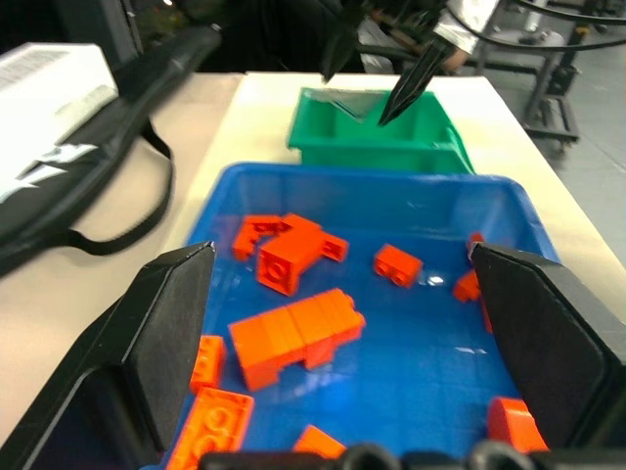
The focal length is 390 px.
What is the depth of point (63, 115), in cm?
38.6
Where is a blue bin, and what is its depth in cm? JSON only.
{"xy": [412, 387], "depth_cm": 22.5}
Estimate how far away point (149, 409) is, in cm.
6.4
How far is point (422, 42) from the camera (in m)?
0.319
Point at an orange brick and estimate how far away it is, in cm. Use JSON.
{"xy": [216, 425], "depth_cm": 19.8}
